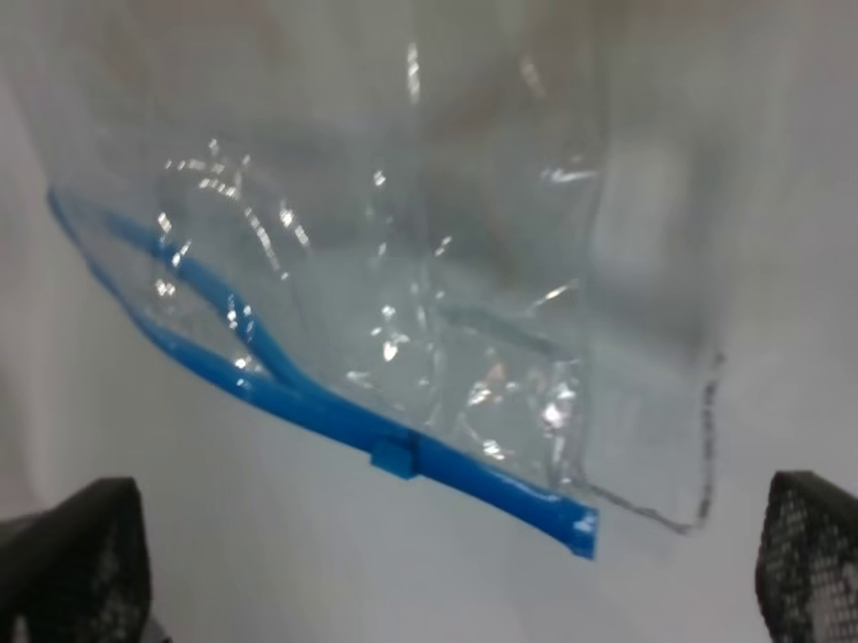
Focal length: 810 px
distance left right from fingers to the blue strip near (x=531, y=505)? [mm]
Should be 23 mm to the right.
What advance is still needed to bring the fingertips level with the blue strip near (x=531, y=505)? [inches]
2.5 in from the fingertips.
